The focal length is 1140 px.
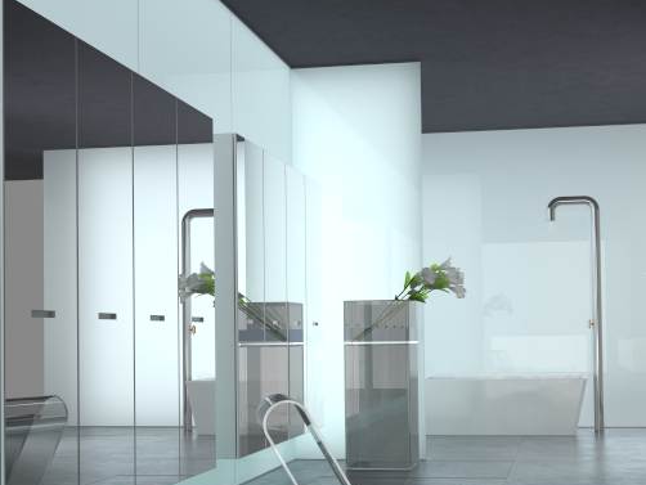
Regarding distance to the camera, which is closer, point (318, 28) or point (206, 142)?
point (206, 142)

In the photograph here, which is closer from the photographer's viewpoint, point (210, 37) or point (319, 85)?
point (210, 37)

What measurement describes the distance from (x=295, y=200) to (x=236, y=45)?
1.33 m

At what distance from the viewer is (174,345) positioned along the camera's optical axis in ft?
21.3

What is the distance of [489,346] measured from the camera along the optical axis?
14333mm

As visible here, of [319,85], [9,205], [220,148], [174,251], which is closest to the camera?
[9,205]

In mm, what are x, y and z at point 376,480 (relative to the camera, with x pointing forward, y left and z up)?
(9210, -435, -1942)

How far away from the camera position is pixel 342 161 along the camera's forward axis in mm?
10979

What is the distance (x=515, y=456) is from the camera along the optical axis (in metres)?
10.9

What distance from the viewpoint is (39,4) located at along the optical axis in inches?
232

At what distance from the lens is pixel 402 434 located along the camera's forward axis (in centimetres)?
986

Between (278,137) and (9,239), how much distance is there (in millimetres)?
6126

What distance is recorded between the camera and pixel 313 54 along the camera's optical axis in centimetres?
1067

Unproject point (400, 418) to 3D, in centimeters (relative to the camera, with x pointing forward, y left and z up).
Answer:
(987, -68, -154)

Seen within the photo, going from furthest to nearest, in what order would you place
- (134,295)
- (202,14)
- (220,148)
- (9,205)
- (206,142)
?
(202,14) → (220,148) → (206,142) → (134,295) → (9,205)

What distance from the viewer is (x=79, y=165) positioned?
209 inches

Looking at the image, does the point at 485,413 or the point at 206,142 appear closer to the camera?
the point at 206,142

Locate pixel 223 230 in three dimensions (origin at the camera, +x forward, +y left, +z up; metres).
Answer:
(7.81, 0.68, 0.08)

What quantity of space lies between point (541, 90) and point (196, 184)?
20.6ft

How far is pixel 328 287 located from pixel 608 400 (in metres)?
4.88

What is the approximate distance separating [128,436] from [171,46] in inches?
121

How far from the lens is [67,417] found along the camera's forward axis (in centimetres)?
508

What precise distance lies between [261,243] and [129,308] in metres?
2.64
